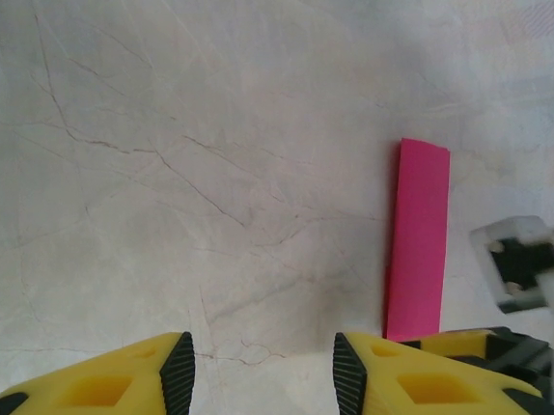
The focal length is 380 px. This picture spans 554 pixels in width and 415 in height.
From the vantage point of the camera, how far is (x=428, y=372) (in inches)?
2.83

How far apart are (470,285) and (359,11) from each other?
0.953 ft

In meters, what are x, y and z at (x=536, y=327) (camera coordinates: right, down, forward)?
(0.369, 0.171, 0.551)

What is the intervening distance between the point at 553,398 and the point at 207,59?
205 mm

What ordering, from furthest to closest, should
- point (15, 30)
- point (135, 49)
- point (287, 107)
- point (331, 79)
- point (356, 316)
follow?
1. point (356, 316)
2. point (331, 79)
3. point (287, 107)
4. point (135, 49)
5. point (15, 30)

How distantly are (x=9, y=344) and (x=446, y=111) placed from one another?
1.148 ft

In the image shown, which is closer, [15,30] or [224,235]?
[15,30]

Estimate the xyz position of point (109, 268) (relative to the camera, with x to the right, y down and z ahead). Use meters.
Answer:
(-0.069, 0.025, 0.152)

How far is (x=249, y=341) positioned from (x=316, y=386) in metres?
0.069

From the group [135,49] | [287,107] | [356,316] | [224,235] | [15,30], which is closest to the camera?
[15,30]

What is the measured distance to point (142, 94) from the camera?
0.157 meters

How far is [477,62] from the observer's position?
379 mm

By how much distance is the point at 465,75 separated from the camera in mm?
364

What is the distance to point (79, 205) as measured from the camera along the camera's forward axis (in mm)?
143

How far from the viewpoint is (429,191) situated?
0.303m

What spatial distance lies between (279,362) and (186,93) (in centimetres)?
15.5

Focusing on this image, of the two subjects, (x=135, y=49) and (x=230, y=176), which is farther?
(x=230, y=176)

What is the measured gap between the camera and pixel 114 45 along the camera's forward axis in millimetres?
149

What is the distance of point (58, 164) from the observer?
0.137 meters

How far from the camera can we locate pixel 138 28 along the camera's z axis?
0.155 m

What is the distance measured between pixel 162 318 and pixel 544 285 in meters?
0.163

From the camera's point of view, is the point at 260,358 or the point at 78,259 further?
the point at 260,358

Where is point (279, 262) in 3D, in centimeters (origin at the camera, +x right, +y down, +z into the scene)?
(0.1, 3.1, 21.5)
